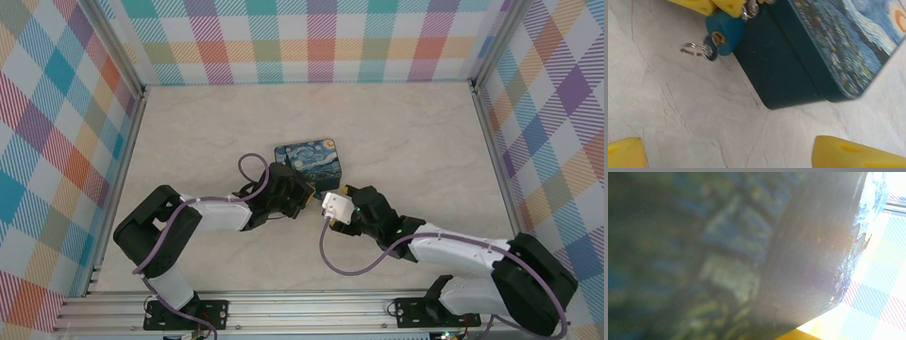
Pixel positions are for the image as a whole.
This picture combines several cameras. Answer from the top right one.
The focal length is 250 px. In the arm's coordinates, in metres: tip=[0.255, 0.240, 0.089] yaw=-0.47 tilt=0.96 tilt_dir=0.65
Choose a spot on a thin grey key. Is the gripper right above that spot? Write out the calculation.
Thin grey key: pixel (699, 51)
Where the gripper would land: (660, 151)
Offset right in the image ≈ 0.000 m
Offset up in the image ≈ 0.048 m
Image right, in the arm's axes = (cos(yaw), sin(yaw)) = (cos(-0.47), sin(-0.47)) = (0.892, -0.453)
Image up, in the arm's axes = (-sin(yaw), cos(yaw)) = (0.453, 0.892)
Move = offset right × image right + offset up × image up = 0.000 × (0.892, -0.453) + 0.048 × (0.453, 0.892) = (0.022, 0.043) m
Goal = tip + move = (0.255, 0.240) + (0.022, 0.043) = (0.277, 0.283) m
Length of the move = √(0.022² + 0.043²) = 0.048 m
Lined up (within 0.02 m)? 0.048 ≥ 0.02, so no
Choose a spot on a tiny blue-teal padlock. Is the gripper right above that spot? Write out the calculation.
Tiny blue-teal padlock: pixel (724, 33)
Where the gripper would land: (660, 151)
Offset right in the image ≈ 0.013 m
Offset up in the image ≈ 0.060 m
Image right, in the arm's axes = (cos(yaw), sin(yaw)) = (cos(-0.47), sin(-0.47)) = (0.892, -0.453)
Image up, in the arm's axes = (-sin(yaw), cos(yaw)) = (0.453, 0.892)
Move = offset right × image right + offset up × image up = 0.013 × (0.892, -0.453) + 0.060 × (0.453, 0.892) = (0.039, 0.048) m
Goal = tip + move = (0.255, 0.240) + (0.039, 0.048) = (0.294, 0.288) m
Length of the move = √(0.039² + 0.048²) = 0.062 m
Lined up (within 0.02 m)? 0.062 ≥ 0.02, so no
